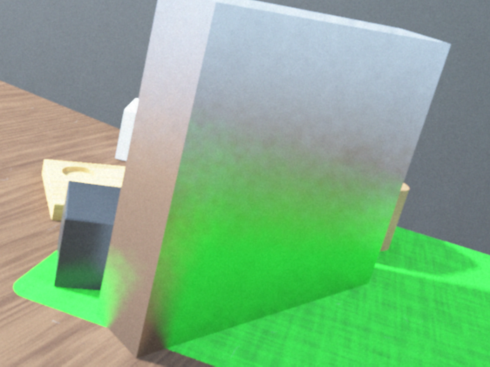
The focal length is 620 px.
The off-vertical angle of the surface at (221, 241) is 0 deg.
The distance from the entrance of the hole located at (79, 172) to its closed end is 0.4 cm.
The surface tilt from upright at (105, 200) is 90 deg.
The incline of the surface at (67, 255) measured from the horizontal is 90 deg.
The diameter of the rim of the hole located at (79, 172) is 2.9 cm.
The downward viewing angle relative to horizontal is 20 deg.
